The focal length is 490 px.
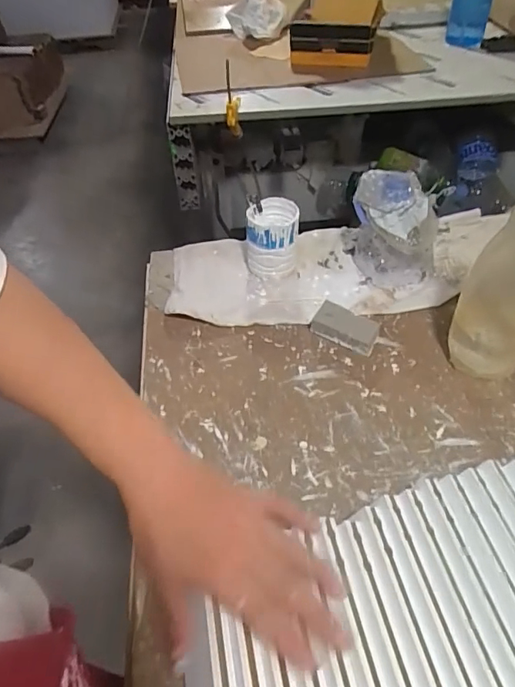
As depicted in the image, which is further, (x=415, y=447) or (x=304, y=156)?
(x=304, y=156)

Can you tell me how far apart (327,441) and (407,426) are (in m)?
0.08

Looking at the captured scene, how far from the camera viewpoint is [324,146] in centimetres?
149.4

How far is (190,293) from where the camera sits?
0.61 metres

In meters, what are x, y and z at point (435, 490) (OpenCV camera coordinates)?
(0.142, 0.115, 0.404)

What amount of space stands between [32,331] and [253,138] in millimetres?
1325

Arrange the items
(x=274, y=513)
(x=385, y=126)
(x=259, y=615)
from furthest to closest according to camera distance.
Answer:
(x=385, y=126) > (x=274, y=513) > (x=259, y=615)

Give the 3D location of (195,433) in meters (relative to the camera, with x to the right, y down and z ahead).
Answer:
(-0.060, 0.085, 0.485)

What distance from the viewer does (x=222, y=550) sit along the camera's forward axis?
1.097ft

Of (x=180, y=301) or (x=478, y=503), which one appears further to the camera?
(x=180, y=301)

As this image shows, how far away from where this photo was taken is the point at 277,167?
5.040 feet

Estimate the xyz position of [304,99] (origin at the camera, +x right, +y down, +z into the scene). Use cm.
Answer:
(11.2, -58.4, 109.3)

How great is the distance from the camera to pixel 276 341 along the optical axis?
22.06 inches

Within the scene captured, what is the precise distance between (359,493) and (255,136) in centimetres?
131.2

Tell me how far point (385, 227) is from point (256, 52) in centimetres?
108.1

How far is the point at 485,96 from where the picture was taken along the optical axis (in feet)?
3.55

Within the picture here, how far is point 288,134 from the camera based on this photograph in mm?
1141

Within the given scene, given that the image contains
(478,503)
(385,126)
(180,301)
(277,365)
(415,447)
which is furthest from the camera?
(385,126)

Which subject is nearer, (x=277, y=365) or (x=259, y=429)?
(x=259, y=429)

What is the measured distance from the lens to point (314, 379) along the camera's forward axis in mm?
522

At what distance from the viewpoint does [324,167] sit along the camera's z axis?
157.6cm

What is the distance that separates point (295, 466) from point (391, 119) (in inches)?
48.44

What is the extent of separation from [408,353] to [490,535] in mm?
206
